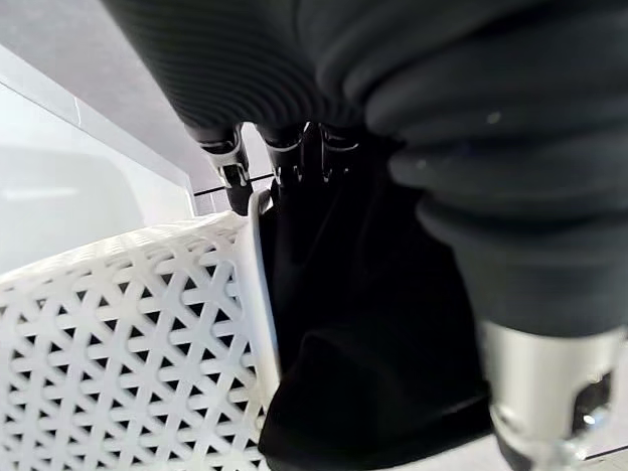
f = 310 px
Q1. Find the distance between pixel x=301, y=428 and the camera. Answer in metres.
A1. 0.087 metres

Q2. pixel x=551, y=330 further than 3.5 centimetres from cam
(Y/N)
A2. Y

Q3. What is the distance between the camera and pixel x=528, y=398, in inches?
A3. 3.0 inches

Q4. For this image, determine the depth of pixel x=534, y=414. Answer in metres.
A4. 0.077 metres

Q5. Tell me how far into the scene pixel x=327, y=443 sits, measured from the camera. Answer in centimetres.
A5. 8.4 centimetres

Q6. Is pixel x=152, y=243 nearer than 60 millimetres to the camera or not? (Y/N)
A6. N

